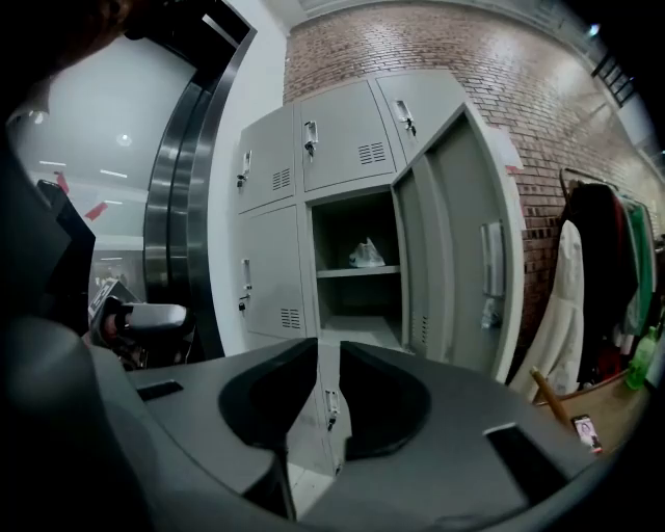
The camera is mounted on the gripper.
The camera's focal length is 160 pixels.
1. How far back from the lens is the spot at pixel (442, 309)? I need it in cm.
22.6 cm
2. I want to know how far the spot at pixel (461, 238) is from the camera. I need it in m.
0.190 m
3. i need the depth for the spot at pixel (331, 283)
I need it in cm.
68.5 cm
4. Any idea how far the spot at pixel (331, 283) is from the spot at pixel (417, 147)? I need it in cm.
57.9 cm
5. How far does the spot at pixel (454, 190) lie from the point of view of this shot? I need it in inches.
7.4 in
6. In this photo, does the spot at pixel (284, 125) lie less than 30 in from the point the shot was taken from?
Yes
